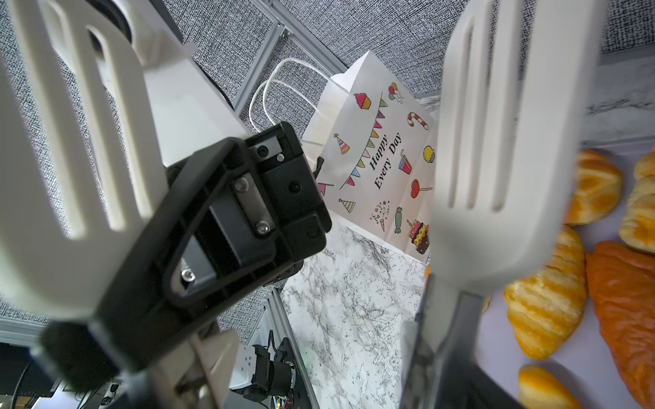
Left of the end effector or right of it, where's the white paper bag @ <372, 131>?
right
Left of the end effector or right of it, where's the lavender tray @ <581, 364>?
right
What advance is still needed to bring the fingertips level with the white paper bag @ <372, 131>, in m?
0.271 m
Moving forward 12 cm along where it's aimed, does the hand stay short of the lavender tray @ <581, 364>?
no
